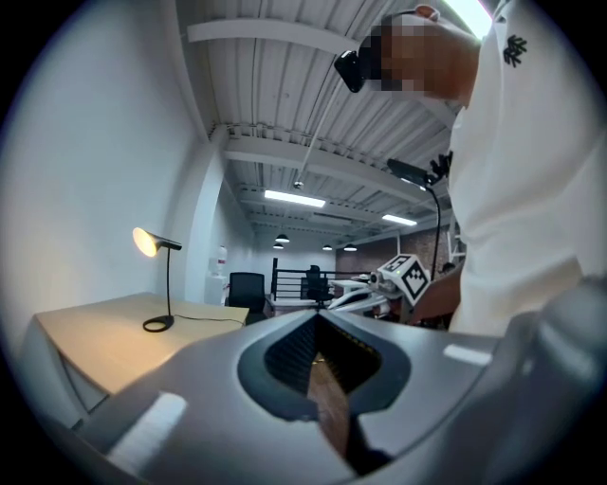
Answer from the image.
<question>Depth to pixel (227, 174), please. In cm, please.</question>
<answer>around 226.0 centimeters</answer>
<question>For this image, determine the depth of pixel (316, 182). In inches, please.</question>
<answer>around 114.1 inches</answer>
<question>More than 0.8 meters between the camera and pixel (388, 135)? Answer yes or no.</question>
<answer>yes</answer>
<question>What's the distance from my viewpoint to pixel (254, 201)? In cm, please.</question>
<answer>around 333.5 centimeters</answer>
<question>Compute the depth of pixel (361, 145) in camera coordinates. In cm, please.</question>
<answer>around 178.1 centimeters</answer>
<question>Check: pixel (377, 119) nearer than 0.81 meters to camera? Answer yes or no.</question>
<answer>no</answer>
